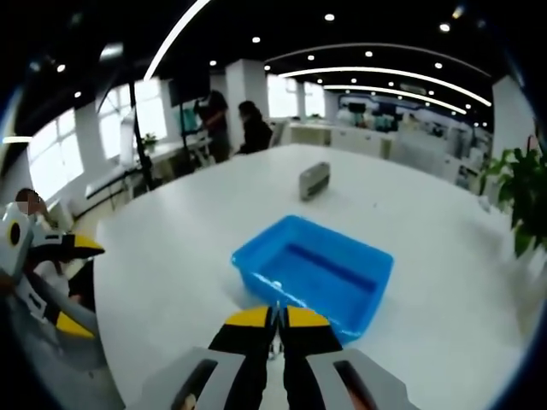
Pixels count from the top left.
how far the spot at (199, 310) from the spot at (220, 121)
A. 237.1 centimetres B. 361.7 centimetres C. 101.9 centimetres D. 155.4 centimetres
A
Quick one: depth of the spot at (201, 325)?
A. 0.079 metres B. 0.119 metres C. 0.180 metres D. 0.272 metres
C
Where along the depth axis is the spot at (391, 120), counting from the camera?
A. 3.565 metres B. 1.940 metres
A
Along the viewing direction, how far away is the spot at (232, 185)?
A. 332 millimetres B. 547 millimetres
B
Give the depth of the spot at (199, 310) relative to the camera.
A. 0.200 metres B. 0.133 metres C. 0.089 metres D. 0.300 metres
A
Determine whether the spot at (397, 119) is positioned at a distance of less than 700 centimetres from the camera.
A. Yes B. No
A
